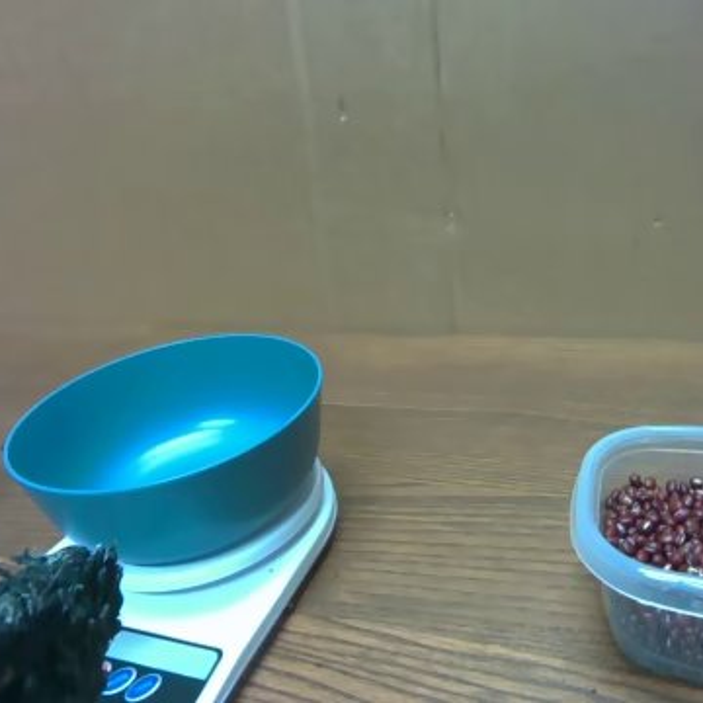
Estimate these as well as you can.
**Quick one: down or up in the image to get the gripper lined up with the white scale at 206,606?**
Down.

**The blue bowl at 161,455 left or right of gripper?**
Left.

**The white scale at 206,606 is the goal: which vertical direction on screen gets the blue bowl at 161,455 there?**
Down.

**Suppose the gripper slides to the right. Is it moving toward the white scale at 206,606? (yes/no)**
No.

